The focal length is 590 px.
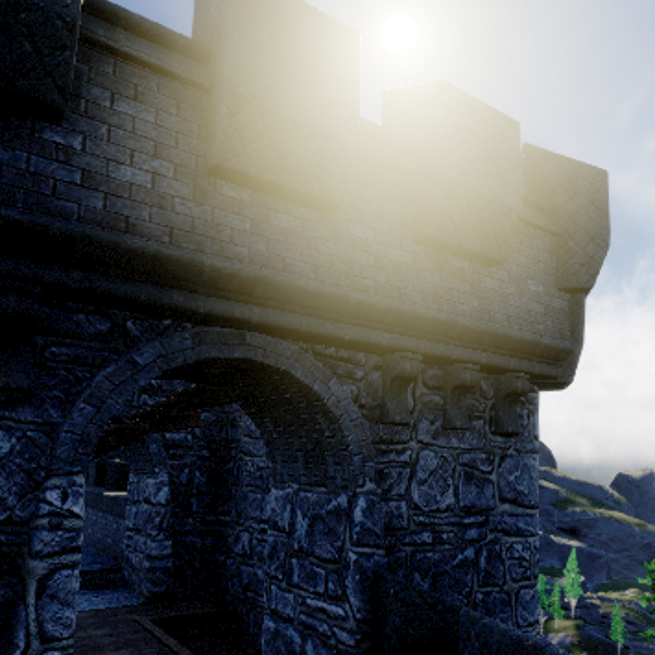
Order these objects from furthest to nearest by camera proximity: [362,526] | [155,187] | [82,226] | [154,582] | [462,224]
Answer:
[154,582] → [462,224] → [362,526] → [155,187] → [82,226]

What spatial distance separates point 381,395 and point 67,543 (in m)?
3.68

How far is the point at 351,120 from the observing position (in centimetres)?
627

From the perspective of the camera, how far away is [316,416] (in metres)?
6.93

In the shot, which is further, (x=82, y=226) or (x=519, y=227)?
(x=519, y=227)

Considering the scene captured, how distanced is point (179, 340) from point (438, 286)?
10.3 feet

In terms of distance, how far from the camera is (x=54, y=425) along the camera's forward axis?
5.25 meters

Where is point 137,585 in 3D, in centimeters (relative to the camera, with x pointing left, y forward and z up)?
(426, 1317, -587)

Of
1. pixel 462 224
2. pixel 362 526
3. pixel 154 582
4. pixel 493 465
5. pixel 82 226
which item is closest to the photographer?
pixel 82 226

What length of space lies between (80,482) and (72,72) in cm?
327

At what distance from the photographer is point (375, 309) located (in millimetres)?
6648

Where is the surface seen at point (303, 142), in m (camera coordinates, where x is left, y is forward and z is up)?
(0.19, 6.03, 1.73)

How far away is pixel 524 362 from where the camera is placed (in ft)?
26.2

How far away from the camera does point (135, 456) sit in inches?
567

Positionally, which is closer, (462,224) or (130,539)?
(462,224)

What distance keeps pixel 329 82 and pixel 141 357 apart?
10.6ft

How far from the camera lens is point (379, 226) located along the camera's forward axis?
6.91m

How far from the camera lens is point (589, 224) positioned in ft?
28.2

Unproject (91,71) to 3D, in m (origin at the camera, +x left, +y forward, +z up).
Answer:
(1.94, 5.54, 2.10)

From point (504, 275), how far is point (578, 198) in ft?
6.41

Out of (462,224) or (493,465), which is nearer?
(462,224)

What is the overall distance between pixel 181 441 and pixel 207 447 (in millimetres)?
622

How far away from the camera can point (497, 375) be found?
8162 millimetres
